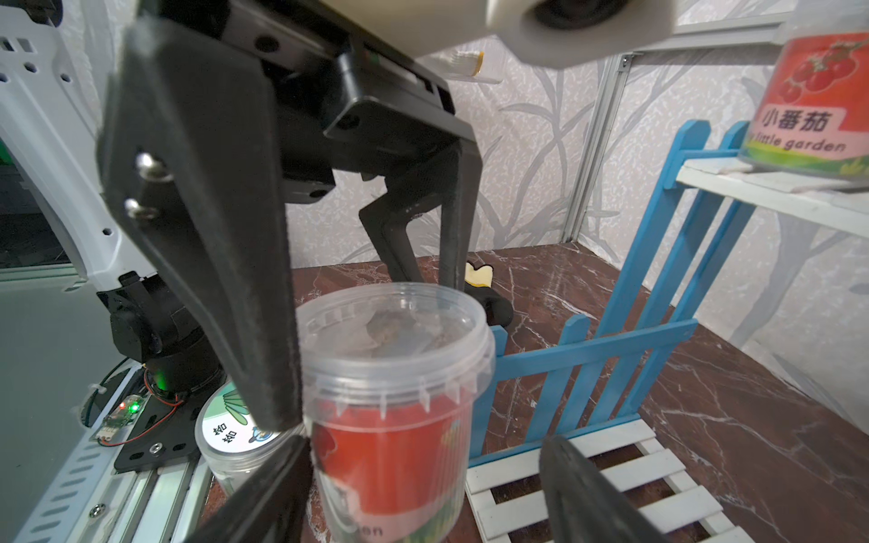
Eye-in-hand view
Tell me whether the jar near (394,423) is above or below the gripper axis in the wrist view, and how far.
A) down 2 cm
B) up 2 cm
B) up 2 cm
